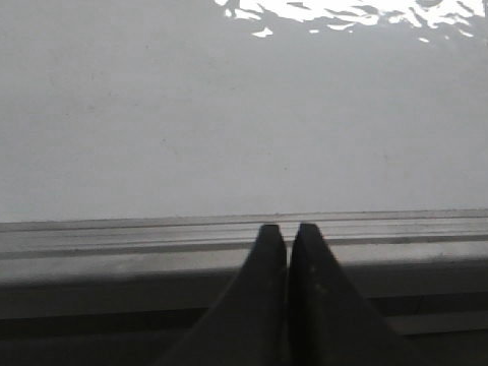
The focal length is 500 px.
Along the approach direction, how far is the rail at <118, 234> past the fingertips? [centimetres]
Still 4.4 cm.
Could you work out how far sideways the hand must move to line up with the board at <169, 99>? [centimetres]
It comes to 4.1 cm to the left.
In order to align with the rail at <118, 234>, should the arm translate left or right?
That's left.
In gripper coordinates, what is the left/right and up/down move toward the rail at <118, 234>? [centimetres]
You'd move 5.5 cm to the left and 2.1 cm down.
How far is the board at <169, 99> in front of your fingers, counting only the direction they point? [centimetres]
About 7.0 cm along the axis.
